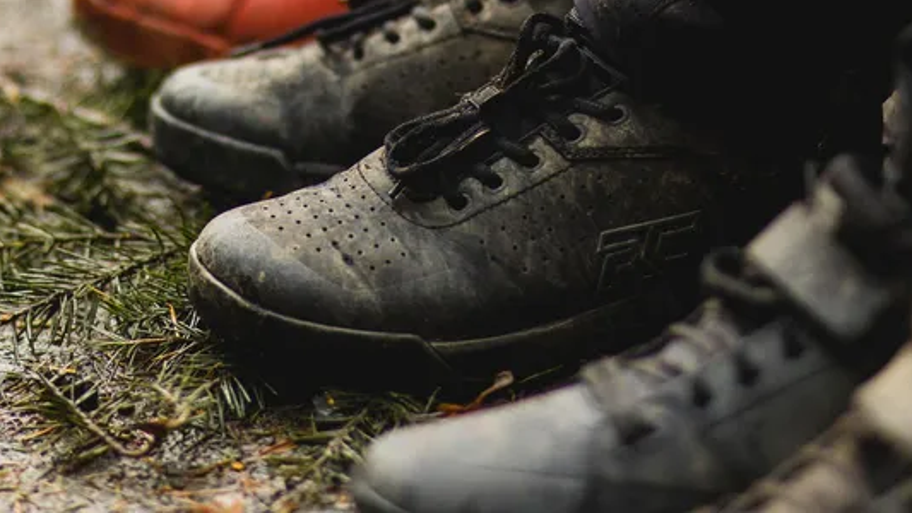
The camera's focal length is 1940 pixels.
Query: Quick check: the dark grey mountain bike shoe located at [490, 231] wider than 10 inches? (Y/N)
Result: N
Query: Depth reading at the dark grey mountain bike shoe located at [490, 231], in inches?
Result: 29.0 inches
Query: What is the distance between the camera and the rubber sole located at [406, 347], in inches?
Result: 28.8 inches
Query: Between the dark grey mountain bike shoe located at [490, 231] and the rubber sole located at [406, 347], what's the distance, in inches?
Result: 2.1 inches
